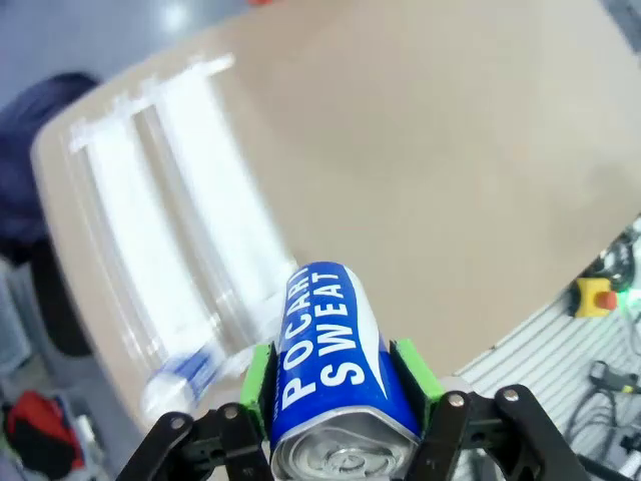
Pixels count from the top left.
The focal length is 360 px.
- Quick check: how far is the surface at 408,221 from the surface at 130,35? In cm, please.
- Straight line: 144.5cm.
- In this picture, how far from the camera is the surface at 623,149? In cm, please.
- Around 50.8cm.
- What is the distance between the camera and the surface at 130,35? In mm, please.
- About 1193mm.
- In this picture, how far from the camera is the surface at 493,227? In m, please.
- That's 0.468m.
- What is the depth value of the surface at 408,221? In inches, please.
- I'd estimate 18.0in.
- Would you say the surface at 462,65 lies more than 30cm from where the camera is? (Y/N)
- Y
